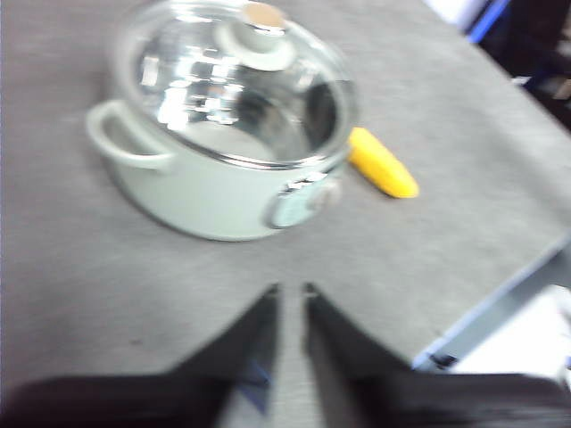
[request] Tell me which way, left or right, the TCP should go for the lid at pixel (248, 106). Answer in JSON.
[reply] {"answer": "left"}
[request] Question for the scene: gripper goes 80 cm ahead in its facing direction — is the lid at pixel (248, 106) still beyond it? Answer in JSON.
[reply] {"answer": false}
